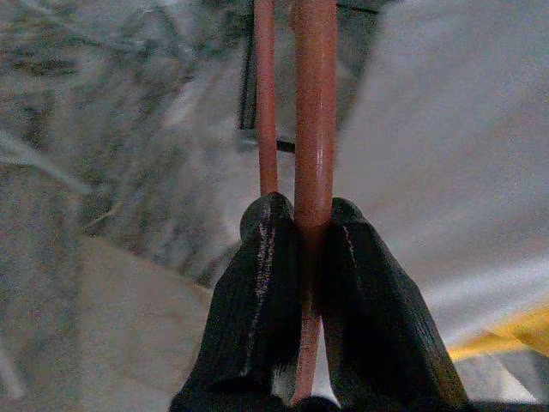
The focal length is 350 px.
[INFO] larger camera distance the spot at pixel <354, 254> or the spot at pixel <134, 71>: The spot at pixel <134, 71>
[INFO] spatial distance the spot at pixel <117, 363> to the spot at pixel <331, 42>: 74.9 centimeters
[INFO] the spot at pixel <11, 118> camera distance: 85.9 centimeters
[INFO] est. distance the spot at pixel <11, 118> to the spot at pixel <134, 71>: 32.4 centimeters
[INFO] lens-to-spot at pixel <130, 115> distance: 89.6 centimeters
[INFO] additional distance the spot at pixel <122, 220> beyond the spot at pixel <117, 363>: 13.5 centimeters
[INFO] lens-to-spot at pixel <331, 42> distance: 7.2 centimeters
